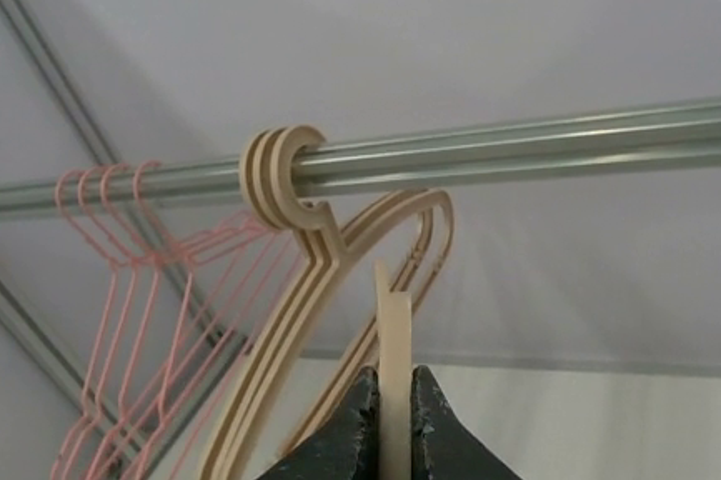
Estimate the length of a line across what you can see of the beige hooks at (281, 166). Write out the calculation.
Real span ≈ 7.5 cm
Endpoints: (277, 129), (289, 228)
Apparent span = sqrt((289 - 277)^2 + (228 - 129)^2) = 100 px
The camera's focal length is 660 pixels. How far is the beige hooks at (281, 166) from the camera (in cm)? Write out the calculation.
Distance = focal length * real span / apparent span = 660 * 7.5 / 100 = 49.5 cm
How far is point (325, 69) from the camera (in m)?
0.785
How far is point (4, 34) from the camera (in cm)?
85.6
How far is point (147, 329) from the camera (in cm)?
108.8
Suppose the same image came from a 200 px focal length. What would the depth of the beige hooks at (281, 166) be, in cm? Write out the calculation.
Distance = focal length * real span / apparent span = 200 * 7.5 / 100 = 15.0 cm
